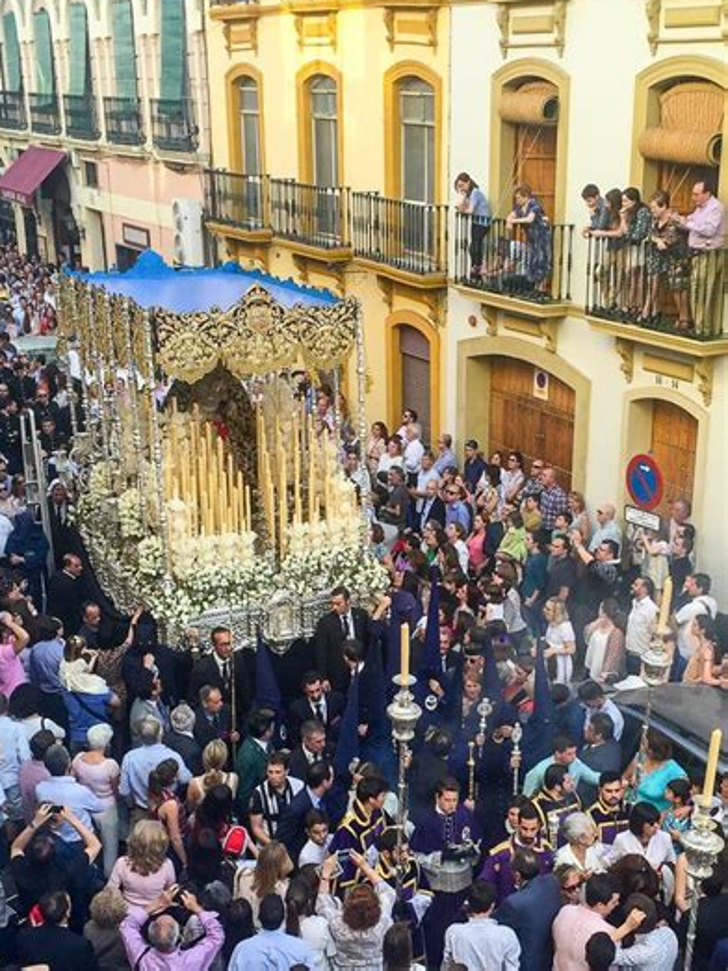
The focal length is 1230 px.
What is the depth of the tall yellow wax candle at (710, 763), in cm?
530.7
